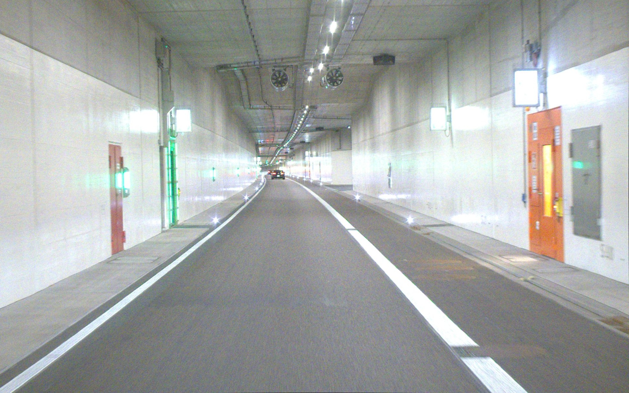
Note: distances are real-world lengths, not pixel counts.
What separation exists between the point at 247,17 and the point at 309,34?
3.96 metres

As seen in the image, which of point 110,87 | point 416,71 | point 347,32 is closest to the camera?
point 110,87

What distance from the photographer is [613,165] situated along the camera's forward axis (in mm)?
15379

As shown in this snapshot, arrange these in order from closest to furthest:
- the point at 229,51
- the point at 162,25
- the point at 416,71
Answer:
the point at 162,25
the point at 229,51
the point at 416,71

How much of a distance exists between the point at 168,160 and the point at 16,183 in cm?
1576

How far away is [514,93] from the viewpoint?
22.5 metres

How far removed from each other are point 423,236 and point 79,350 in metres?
16.9

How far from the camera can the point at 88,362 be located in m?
9.09

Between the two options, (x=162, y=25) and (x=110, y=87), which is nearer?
(x=110, y=87)

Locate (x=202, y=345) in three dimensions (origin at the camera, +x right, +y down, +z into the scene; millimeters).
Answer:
(-957, 1329, 9803)

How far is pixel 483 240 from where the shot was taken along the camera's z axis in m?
23.6

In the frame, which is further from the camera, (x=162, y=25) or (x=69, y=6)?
(x=162, y=25)

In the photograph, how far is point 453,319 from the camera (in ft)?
38.1

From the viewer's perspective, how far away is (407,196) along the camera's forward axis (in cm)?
4595

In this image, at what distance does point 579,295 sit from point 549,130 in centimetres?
625

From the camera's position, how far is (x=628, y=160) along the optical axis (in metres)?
14.6

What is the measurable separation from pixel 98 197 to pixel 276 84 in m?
39.0

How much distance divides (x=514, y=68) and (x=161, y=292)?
11.0 metres

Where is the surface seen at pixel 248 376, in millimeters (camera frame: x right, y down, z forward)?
(-478, 1358, 8337)

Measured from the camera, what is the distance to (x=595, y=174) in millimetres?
16131

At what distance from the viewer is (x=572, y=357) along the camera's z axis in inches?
365

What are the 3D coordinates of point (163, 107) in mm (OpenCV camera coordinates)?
(-3473, -1963, 26168)

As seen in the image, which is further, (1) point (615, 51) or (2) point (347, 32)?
(2) point (347, 32)
